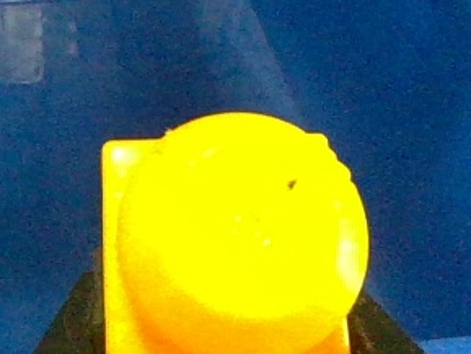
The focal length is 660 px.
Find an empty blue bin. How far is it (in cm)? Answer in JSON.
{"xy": [39, 87], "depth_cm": 50.8}
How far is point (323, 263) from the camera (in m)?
0.067
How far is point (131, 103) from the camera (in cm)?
49.4
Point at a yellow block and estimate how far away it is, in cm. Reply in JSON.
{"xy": [237, 314], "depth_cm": 6.5}
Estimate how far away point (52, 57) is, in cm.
53.4
